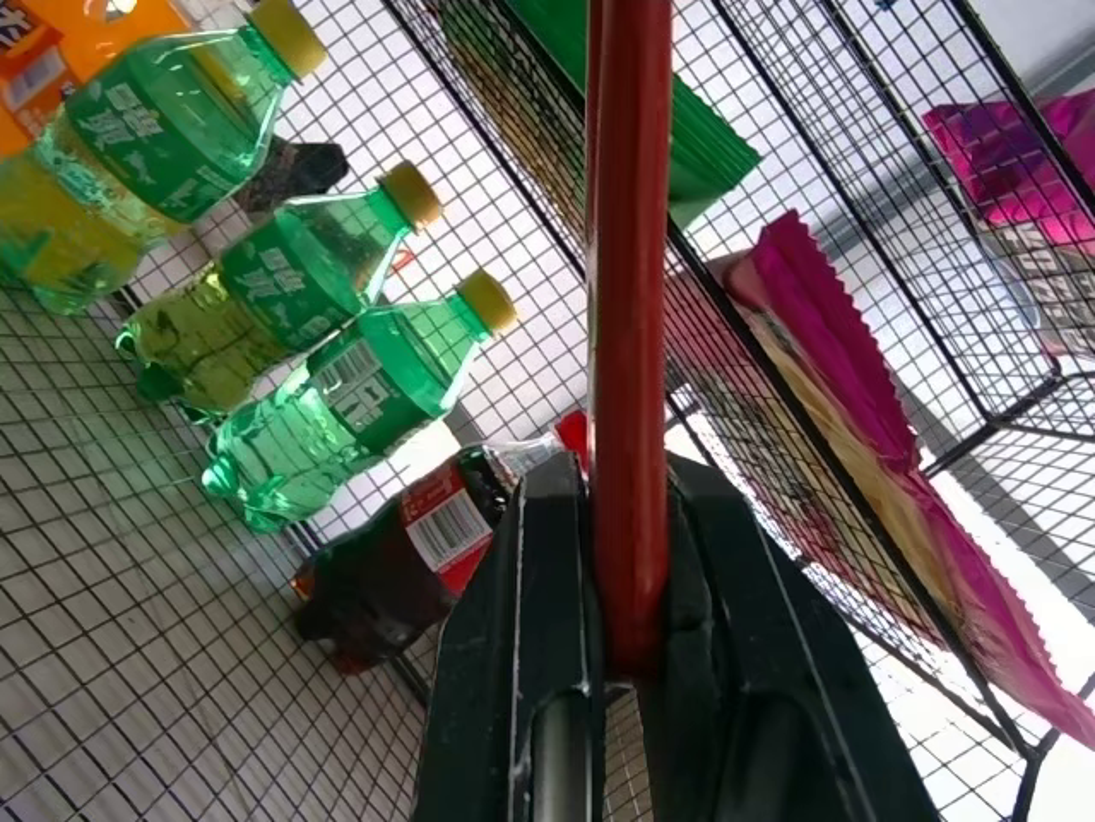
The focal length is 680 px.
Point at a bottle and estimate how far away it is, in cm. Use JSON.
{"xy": [385, 377], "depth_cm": 29.3}
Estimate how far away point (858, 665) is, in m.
0.06
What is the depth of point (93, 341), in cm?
29.6
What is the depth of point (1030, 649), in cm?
16.0
